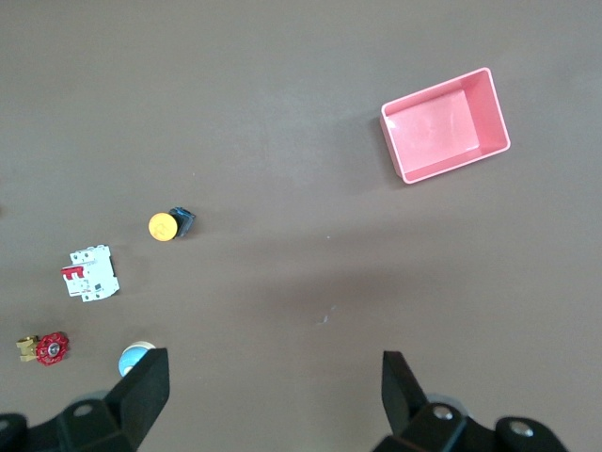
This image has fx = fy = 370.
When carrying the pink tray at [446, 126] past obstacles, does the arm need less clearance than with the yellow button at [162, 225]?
no
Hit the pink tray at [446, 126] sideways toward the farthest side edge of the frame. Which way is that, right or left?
left
